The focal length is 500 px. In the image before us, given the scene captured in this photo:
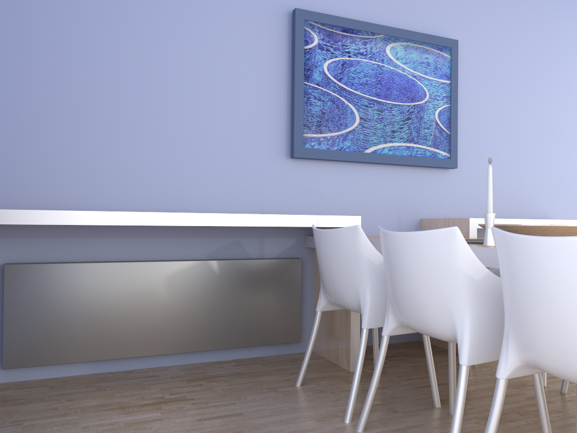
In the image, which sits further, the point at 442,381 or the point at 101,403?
the point at 442,381

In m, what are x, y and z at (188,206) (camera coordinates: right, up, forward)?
(-0.56, 0.06, 2.82)

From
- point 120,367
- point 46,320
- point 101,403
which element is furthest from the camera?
point 120,367

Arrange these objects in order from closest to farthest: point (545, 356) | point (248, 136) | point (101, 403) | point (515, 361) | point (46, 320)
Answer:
point (545, 356) → point (515, 361) → point (101, 403) → point (46, 320) → point (248, 136)

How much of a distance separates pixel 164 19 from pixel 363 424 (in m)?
2.29

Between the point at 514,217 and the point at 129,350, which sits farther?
the point at 514,217

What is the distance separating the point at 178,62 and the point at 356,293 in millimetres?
1643

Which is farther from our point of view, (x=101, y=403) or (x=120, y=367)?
(x=120, y=367)

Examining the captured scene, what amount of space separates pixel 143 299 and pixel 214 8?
1.69 metres

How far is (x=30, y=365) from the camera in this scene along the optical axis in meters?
2.42

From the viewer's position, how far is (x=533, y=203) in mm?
3878

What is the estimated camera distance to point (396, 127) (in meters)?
3.30

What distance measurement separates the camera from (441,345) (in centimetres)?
324

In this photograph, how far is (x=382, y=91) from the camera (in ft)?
10.7

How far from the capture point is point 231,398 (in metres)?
2.26

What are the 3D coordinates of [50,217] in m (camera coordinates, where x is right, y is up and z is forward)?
(-1.01, 0.00, 2.12)

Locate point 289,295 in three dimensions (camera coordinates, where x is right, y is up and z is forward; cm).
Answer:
(1, -47, 297)

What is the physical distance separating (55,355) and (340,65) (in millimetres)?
2301

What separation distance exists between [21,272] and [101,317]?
44 cm

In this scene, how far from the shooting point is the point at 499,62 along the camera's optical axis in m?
3.75

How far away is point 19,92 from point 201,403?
1752 mm

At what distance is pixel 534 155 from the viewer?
3888mm

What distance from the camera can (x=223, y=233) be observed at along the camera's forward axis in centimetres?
290
